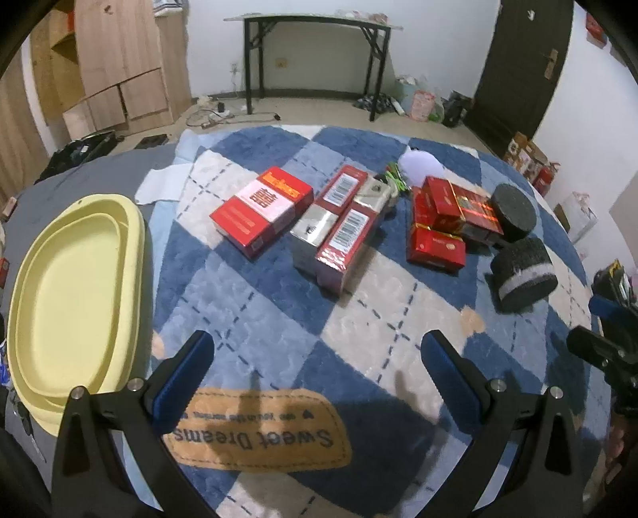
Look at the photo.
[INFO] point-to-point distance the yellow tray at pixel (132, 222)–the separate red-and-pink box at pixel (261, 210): 13.6 cm
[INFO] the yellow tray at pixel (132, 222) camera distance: 19.0 cm
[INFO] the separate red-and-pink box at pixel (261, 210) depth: 21.3 cm
